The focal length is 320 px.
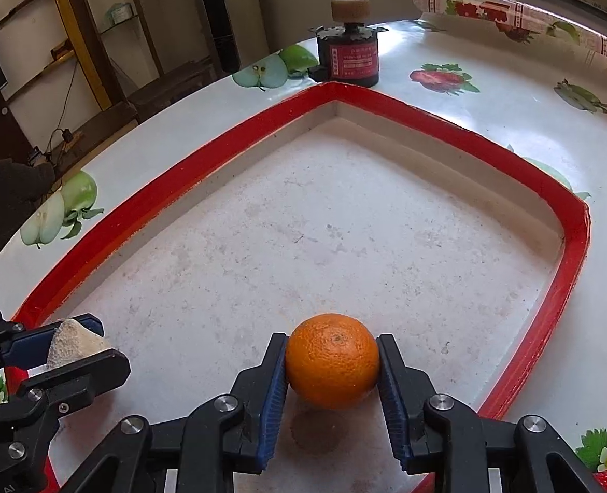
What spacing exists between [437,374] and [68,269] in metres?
0.210

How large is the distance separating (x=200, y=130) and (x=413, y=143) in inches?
7.04

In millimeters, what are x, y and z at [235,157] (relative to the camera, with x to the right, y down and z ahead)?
(-46, -60, 206)

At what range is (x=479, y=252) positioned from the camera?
0.146 meters

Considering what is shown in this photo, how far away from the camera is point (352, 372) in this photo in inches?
3.72

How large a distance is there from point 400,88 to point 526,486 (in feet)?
1.013

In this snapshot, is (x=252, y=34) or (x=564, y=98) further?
(x=252, y=34)

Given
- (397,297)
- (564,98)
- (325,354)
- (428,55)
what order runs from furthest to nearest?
(428,55)
(564,98)
(397,297)
(325,354)

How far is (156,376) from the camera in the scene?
0.134m

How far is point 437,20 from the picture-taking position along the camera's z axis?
1.243 feet

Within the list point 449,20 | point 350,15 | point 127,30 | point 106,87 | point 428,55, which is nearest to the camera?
point 350,15

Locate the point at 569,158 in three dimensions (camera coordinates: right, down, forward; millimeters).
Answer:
(212, -75, 184)

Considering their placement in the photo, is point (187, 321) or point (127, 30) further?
point (127, 30)

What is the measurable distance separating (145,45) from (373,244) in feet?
6.533

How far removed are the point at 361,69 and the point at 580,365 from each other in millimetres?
284

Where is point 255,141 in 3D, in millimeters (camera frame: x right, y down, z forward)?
(-34, -73, 211)

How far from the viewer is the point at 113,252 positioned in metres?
0.176

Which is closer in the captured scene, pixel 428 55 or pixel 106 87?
pixel 428 55

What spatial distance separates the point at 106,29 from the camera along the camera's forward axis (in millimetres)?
1216

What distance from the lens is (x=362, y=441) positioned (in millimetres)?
106

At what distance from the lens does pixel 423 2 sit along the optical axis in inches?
13.14

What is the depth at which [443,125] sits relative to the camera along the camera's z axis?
17.3cm
